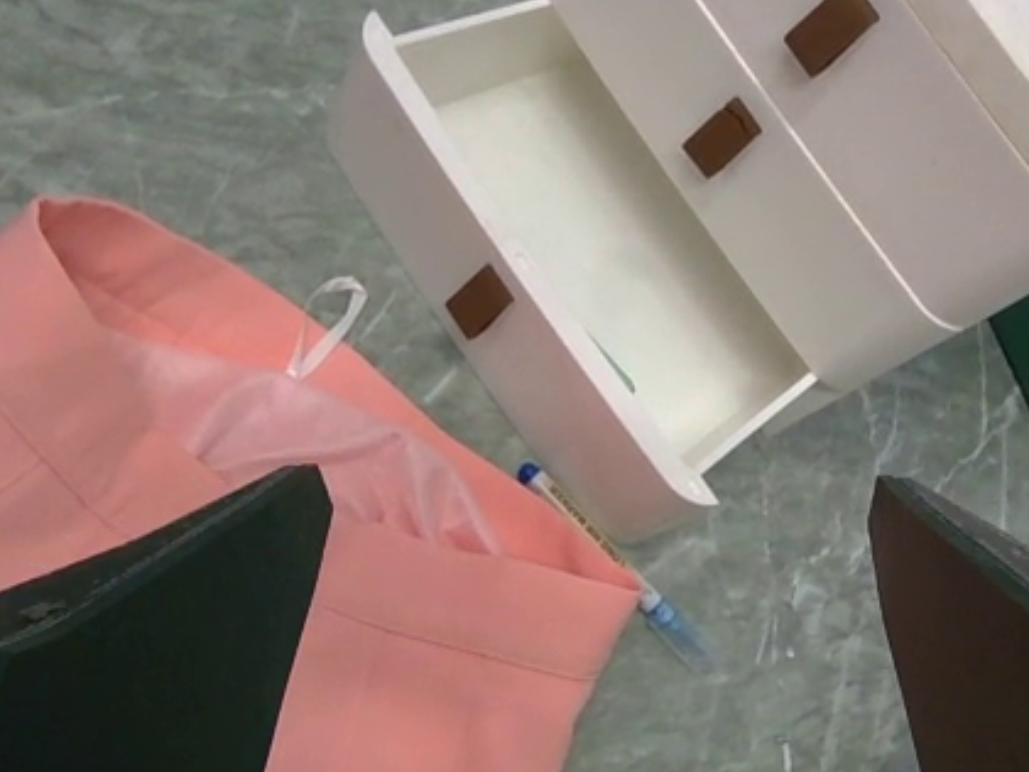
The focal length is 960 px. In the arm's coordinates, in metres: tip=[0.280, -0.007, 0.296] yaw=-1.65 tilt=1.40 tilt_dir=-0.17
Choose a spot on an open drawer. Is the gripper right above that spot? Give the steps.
Open drawer: pixel (591, 275)
Going straight down, the gripper lands at: (262, 724)
Offset right in the image: about 0.124 m
Offset up in the image: about 0.243 m
Image right, in the arm's axes = (cos(yaw), sin(yaw)) = (cos(-1.65), sin(-1.65)) = (-0.079, -0.997)
Image up, in the arm's axes = (-sin(yaw), cos(yaw)) = (0.997, -0.079)
Move = offset right * image right + offset up * image up = 0.124 * (-0.079, -0.997) + 0.243 * (0.997, -0.079) = (0.232, -0.143) m
New position = tip + move = (0.280, -0.007) + (0.232, -0.143) = (0.512, -0.150) m
Length of the move = sqrt(0.232^2 + (-0.143)^2) = 0.273 m
Lined up (within 0.02 m)? 0.273 >= 0.02, so no
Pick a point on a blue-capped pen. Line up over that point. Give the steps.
Blue-capped pen: pixel (660, 616)
Going straight down, the gripper lands at: (262, 724)
Offset right in the image: about 0.173 m
Offset up in the image: about 0.065 m
Image right, in the arm's axes = (cos(yaw), sin(yaw)) = (cos(-1.65), sin(-1.65)) = (-0.079, -0.997)
Image up, in the arm's axes = (-sin(yaw), cos(yaw)) = (0.997, -0.079)
Move = offset right * image right + offset up * image up = 0.173 * (-0.079, -0.997) + 0.065 * (0.997, -0.079) = (0.051, -0.178) m
New position = tip + move = (0.280, -0.007) + (0.051, -0.178) = (0.331, -0.185) m
Length of the move = sqrt(0.051^2 + (-0.178)^2) = 0.185 m
Lined up before moving (within 0.02 m)? 0.185 >= 0.02, so no
